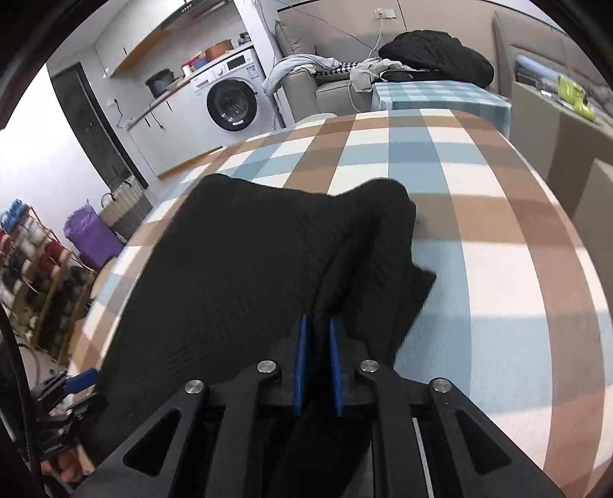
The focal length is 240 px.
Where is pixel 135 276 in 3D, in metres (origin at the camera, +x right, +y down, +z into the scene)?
(-0.274, 0.019, 0.283)

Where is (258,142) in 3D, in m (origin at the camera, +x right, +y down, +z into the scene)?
(-0.123, -0.265, 0.456)

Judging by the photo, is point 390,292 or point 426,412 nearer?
point 426,412

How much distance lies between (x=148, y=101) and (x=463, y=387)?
3.157 metres

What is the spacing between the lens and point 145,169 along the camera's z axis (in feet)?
7.484

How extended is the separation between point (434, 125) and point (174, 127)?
2.639 meters

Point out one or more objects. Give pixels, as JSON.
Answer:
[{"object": "purple bag", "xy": [90, 237]}, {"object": "shelf rack", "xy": [31, 274]}, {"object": "garment", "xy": [237, 268]}]

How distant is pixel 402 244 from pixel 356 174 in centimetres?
15.7

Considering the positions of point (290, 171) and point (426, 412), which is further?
point (290, 171)

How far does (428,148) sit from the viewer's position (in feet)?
0.857

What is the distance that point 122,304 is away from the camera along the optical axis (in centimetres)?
25.0

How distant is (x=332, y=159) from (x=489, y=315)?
268mm

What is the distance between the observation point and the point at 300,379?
0.068 m

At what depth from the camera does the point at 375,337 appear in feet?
0.345

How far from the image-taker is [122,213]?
110.7 centimetres

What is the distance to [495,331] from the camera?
0.113 m

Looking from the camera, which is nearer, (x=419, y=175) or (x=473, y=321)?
(x=473, y=321)

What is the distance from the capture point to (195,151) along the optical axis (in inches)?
83.27
